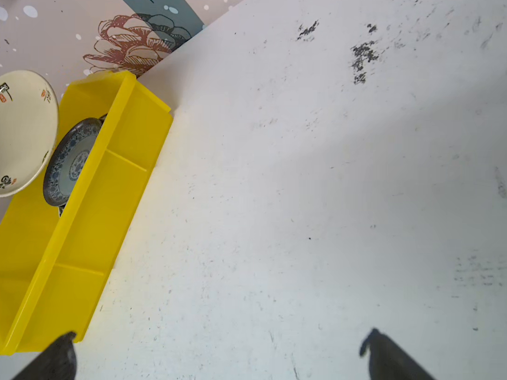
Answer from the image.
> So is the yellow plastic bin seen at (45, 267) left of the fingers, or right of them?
Left
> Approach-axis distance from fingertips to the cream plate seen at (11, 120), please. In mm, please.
Roughly 337 mm
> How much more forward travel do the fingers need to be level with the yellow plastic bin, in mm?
Roughly 227 mm
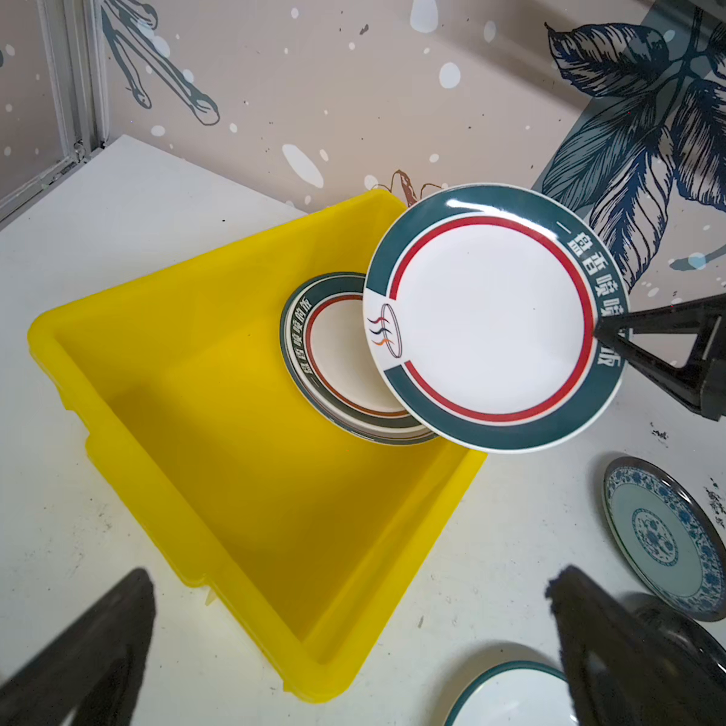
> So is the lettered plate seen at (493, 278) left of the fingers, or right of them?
Right
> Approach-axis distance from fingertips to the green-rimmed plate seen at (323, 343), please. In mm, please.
Roughly 298 mm
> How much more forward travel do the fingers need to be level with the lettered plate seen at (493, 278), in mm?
Roughly 259 mm
